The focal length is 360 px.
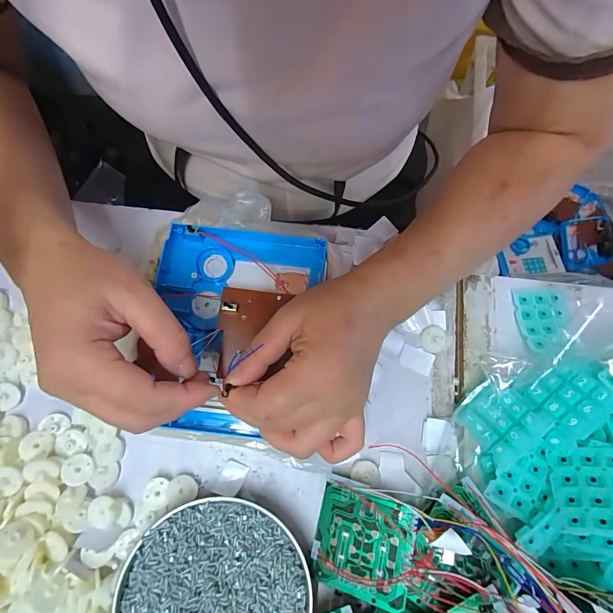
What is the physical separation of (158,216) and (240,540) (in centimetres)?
28.8

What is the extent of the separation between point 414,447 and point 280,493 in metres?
0.118

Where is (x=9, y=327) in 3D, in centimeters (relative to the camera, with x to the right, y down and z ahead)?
(-25.8, 1.8, 32.3)

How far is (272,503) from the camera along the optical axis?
0.971ft

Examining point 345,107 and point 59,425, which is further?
point 59,425

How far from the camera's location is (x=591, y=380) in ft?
0.857

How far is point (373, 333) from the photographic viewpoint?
0.236 metres

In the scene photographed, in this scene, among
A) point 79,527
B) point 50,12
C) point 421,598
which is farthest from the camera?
point 79,527

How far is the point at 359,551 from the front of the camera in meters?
0.268

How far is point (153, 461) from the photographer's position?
304 millimetres

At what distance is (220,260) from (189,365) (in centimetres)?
11.9

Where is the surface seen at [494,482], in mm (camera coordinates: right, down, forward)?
(140, 131, 266)

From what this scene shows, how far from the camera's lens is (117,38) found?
8.45 inches

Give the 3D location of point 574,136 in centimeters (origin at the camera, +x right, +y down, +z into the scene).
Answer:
(19.3, -12.3, 25.7)

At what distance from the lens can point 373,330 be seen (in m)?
0.236

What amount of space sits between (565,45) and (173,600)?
0.430m

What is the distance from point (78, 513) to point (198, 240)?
0.231 m

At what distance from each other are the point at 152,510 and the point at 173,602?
0.207 ft

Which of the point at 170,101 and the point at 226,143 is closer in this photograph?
the point at 170,101

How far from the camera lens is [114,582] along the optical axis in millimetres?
263

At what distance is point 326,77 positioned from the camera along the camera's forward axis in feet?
0.728

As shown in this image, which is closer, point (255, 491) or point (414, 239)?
point (414, 239)

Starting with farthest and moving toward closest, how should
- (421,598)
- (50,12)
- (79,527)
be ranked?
1. (79,527)
2. (421,598)
3. (50,12)
